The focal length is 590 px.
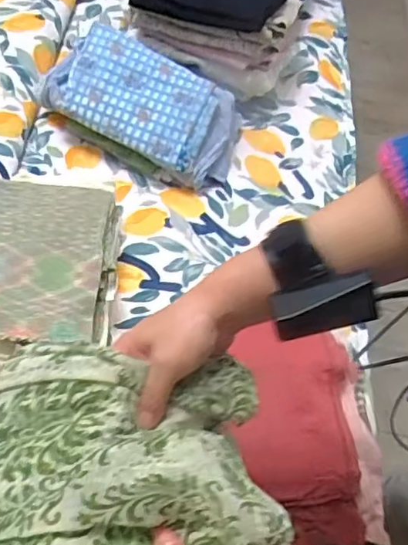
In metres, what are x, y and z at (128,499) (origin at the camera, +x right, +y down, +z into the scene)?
(-0.048, 0.139, 0.369)

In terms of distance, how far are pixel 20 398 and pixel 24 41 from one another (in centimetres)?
72.2

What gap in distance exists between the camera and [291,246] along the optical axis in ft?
1.422

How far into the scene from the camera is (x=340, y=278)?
1.337ft

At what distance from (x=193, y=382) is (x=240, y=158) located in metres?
0.571

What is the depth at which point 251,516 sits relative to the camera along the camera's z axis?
381mm

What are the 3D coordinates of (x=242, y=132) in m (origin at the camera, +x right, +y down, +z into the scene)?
(0.061, -0.230, 0.972)

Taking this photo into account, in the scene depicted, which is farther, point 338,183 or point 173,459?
point 338,183

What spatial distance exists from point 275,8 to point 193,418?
2.476 ft

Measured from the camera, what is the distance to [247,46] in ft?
3.023

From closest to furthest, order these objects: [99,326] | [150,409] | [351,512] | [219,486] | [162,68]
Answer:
[219,486] → [150,409] → [351,512] → [99,326] → [162,68]

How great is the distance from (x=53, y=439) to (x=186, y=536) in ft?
0.345

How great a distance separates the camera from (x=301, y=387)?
63.7cm

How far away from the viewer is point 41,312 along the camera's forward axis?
2.188 ft

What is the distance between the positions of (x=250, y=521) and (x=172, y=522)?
5.0 centimetres

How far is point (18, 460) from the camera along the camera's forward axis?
0.383 metres

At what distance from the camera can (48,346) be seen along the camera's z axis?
1.450ft

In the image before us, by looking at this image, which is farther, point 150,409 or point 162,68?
point 162,68

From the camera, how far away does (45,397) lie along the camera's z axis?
1.353 feet

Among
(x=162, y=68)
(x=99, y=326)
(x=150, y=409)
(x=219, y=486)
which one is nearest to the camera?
(x=219, y=486)

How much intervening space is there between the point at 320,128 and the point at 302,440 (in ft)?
1.898

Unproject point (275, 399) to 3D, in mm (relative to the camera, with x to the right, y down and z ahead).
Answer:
(70, 127, 615)

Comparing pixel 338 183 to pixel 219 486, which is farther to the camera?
pixel 338 183
